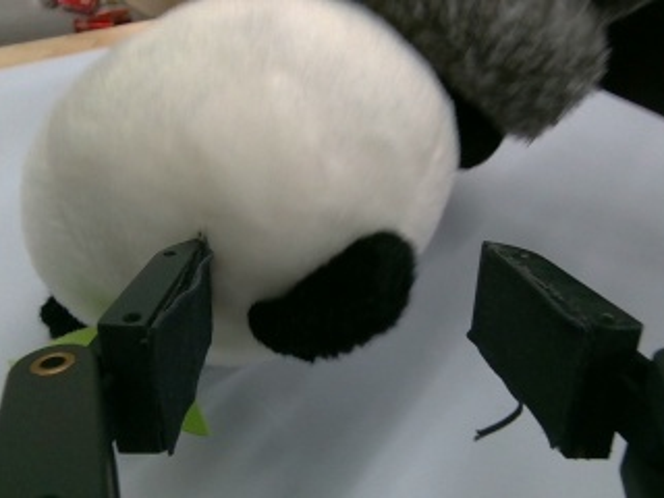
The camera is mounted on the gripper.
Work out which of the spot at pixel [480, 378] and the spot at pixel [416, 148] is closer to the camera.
the spot at pixel [416, 148]
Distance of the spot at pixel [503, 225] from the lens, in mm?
272 millimeters
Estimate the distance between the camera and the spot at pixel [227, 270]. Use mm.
125 millimeters
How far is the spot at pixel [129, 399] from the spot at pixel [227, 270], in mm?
60 millimeters
